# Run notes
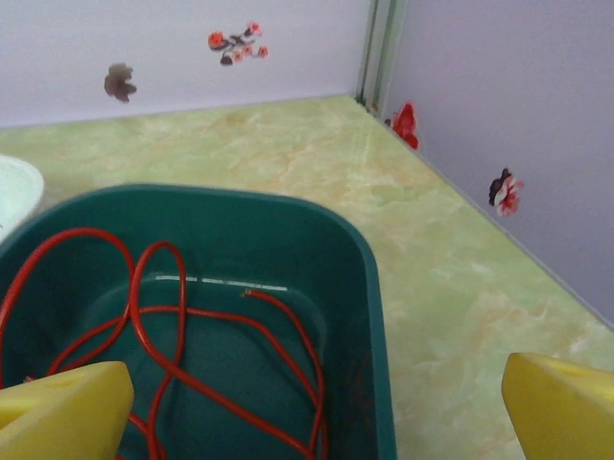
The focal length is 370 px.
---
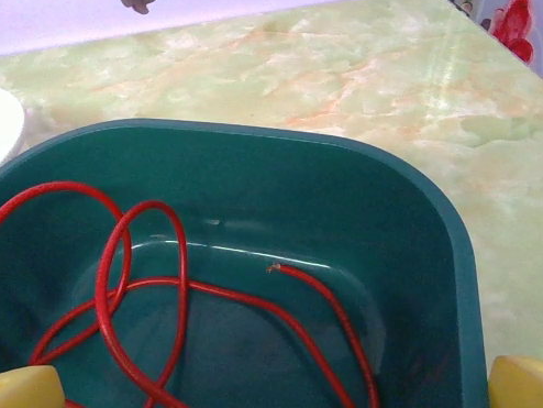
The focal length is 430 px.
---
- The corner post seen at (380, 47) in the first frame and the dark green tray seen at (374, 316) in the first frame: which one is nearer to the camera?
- The dark green tray is nearer the lens.
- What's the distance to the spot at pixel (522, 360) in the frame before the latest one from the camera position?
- Its depth is about 8.6 centimetres.
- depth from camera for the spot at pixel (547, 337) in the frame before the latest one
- Close to 22.1 centimetres.
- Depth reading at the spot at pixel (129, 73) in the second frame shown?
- Maybe 32.9 centimetres.
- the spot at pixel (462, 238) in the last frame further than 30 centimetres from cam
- No.
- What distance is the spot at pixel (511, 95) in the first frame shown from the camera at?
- Roughly 33.6 centimetres.
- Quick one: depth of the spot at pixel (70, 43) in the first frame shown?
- Looks like 37.3 centimetres.
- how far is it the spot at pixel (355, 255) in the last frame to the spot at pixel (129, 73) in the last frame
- I get 24.5 centimetres.
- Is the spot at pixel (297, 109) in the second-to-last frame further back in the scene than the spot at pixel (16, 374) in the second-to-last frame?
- Yes.
